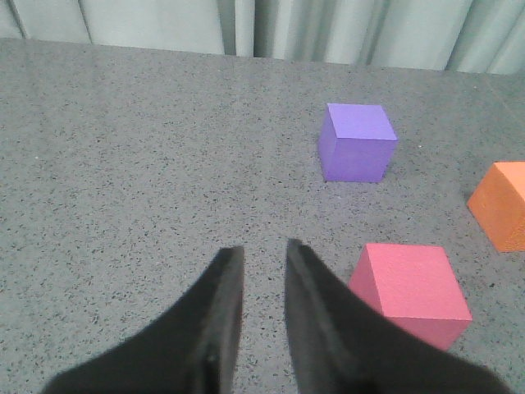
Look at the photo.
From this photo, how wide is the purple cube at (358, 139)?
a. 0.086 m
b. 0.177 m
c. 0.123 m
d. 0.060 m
a
